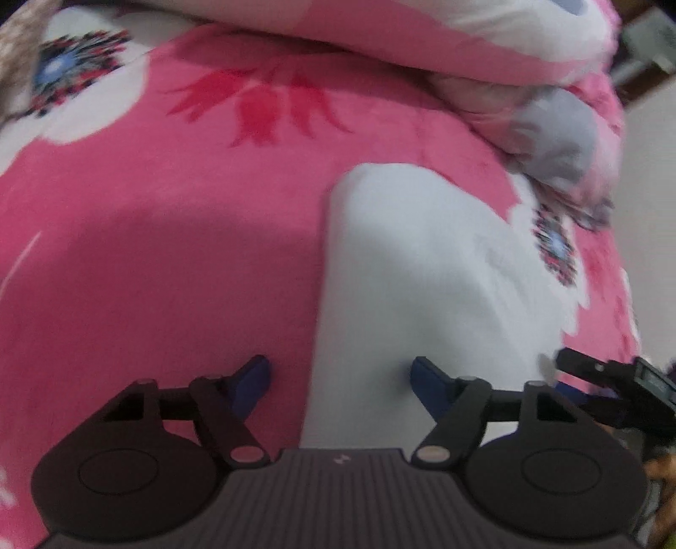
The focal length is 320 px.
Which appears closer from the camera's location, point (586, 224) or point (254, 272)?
point (254, 272)

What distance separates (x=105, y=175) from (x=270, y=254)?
0.356 feet

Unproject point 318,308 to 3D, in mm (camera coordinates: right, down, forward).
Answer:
(-13, 11, 171)

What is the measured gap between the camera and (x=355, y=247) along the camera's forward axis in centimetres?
16.7

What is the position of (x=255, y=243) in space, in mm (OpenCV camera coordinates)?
(-47, -25, 165)

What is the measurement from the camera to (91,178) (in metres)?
0.125

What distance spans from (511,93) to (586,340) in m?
0.343

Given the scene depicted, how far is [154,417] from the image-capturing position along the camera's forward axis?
2.66 inches

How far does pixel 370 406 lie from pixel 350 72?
0.294 metres

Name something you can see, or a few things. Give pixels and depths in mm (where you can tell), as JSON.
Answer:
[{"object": "bundled pink-and-white quilt", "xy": [380, 38], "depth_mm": 199}, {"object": "pink flowered blanket", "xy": [168, 236], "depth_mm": 142}, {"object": "folded white garment", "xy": [422, 287]}]

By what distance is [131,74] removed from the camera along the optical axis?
0.491 ft

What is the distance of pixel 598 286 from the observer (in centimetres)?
43.4

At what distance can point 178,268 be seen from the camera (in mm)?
140

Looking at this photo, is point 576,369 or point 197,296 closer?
point 197,296

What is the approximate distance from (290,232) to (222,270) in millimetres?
47

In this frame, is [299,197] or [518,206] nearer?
[299,197]

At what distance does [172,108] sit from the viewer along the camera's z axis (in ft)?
0.529

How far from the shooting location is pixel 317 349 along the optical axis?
15.9cm
